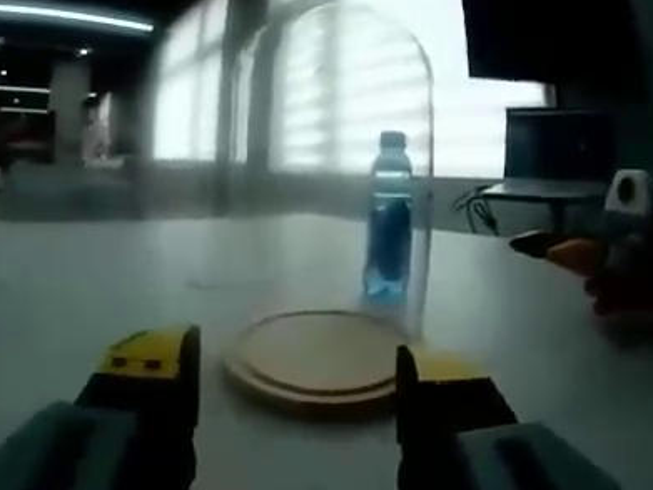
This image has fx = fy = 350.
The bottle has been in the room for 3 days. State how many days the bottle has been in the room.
The bottle has been in the room for 3 days.
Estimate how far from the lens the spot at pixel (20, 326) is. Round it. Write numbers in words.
nine inches
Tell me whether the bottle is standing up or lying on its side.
The bottle is standing upright.
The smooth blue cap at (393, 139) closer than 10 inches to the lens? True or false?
false
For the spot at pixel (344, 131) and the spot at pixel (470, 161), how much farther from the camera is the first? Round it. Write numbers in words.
twelve inches
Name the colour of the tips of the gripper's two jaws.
The tips of the jaws are yellow and black.
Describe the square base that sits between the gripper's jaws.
The base between the jaws is not square; it is a round, light tan disc.
